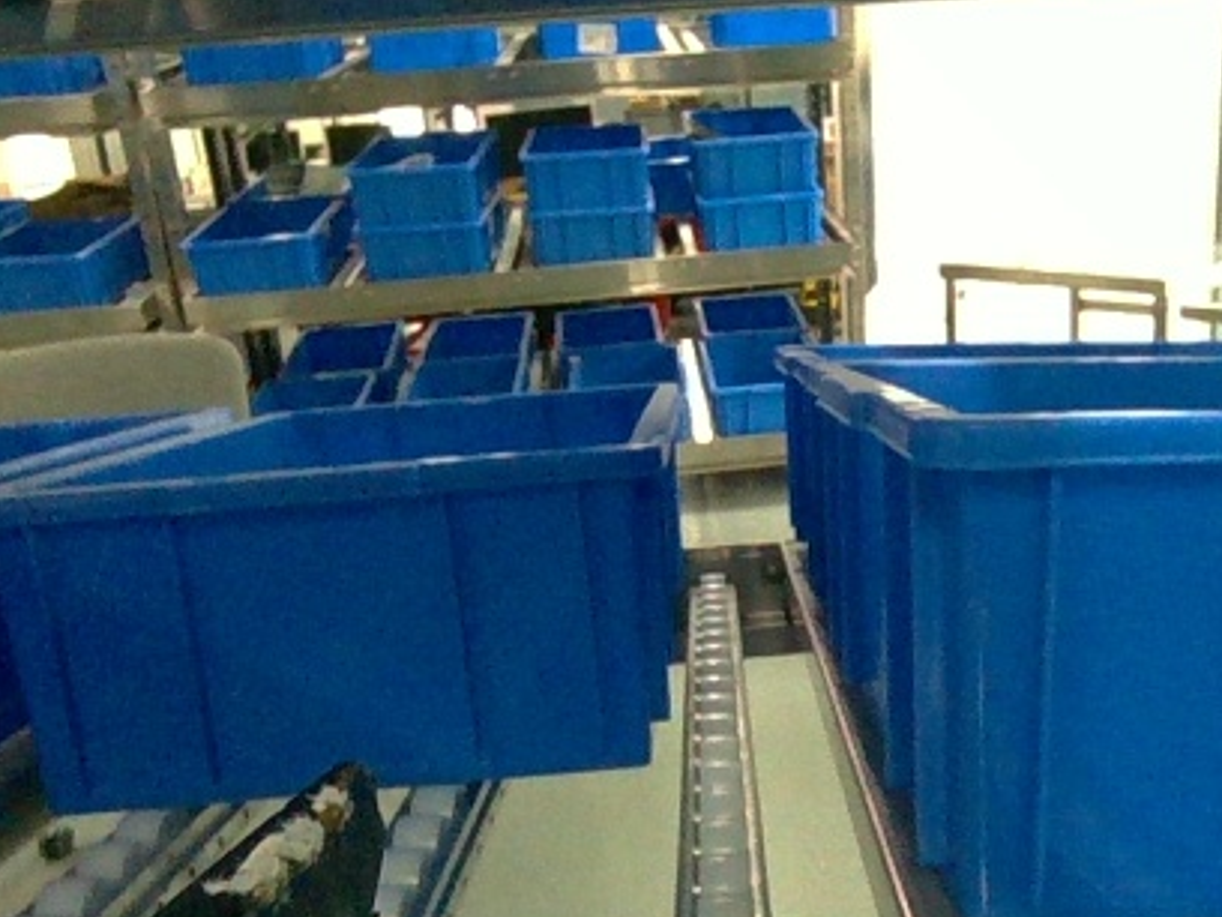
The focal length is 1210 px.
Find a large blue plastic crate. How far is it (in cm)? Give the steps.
Position in the image: (429, 591)
Opposite edges: (14, 629), (674, 571)
Size in the image = sqrt((674 - 14)^2 + (629 - 571)^2) = 663 px
Actual size: about 32.6 cm
Depth = focal length * actual size / size in the image = 1210 * 32.6 / 663 = 59.5 cm
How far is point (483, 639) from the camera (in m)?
0.612
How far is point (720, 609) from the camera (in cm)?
94.7
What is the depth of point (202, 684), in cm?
60.4
